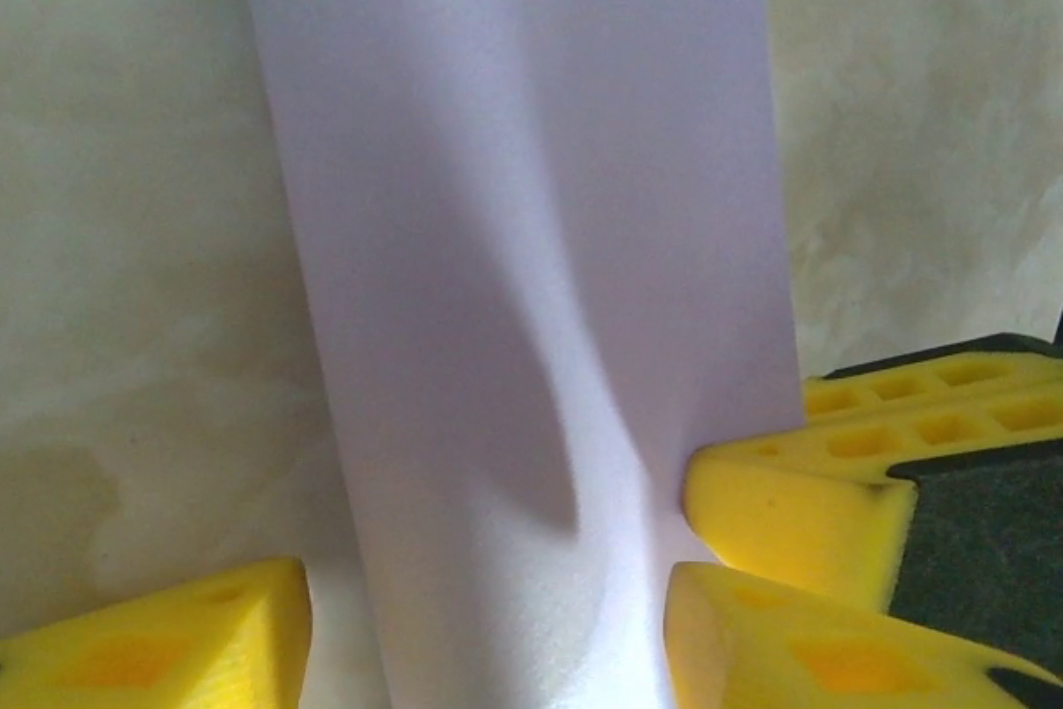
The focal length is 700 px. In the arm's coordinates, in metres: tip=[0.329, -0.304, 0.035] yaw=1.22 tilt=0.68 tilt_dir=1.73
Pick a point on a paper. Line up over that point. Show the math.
Paper: pixel (519, 98)
Spot straight below the gripper: (432, 555)
Gap right in the image ≈ 0.013 m
Gap up in the image ≈ 0.067 m
Image right, in the arm's axes = (cos(yaw), sin(yaw)) = (cos(1.22), sin(1.22)) = (0.344, 0.939)
Image up, in the arm's axes = (-sin(yaw), cos(yaw)) = (-0.939, 0.344)
Move = gap right * image right + gap up * image up = 0.013 * (0.344, 0.939) + 0.067 * (-0.939, 0.344) = (-0.058, 0.035) m
Goal = tip + move = (0.329, -0.304) + (-0.058, 0.035) = (0.271, -0.269) m
Distance to move = sqrt((-0.058)^2 + 0.035^2) = 0.068 m
Lined up before the move (within 0.02 m)? 0.068 >= 0.02, so no
